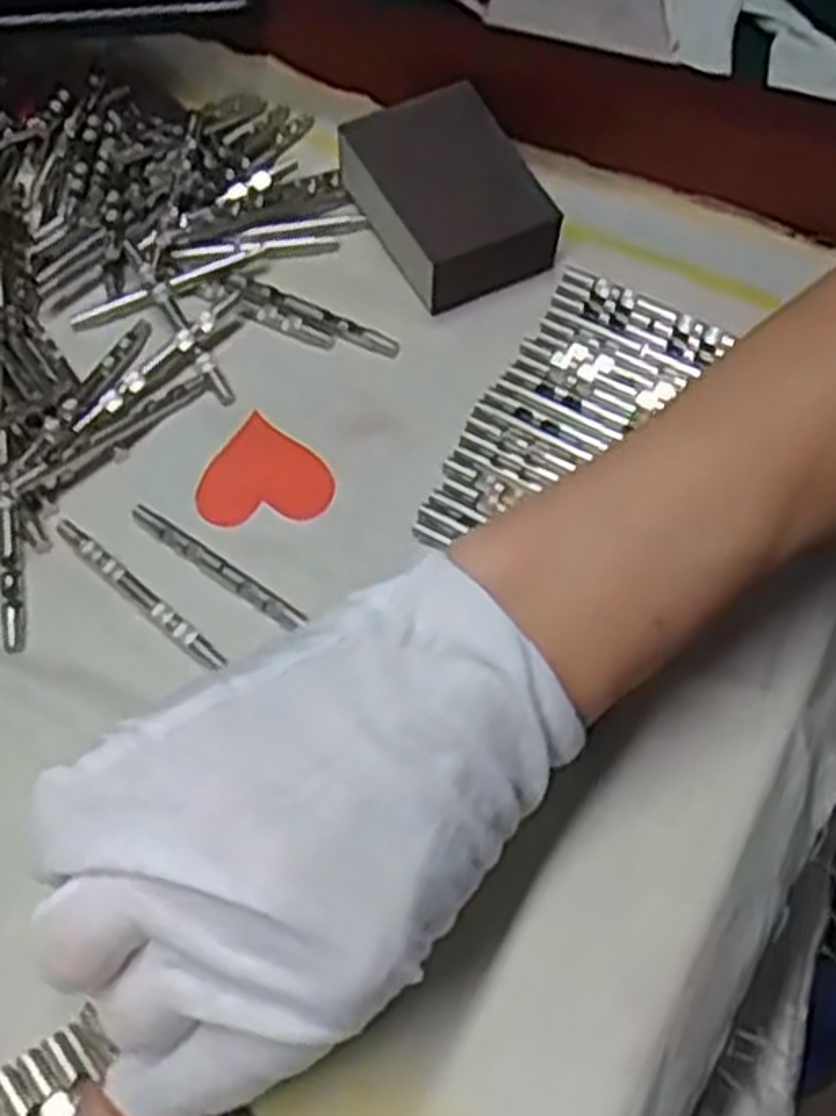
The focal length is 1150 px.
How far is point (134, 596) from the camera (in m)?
0.317
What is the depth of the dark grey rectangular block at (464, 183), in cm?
38.5
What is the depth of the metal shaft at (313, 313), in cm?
37.3
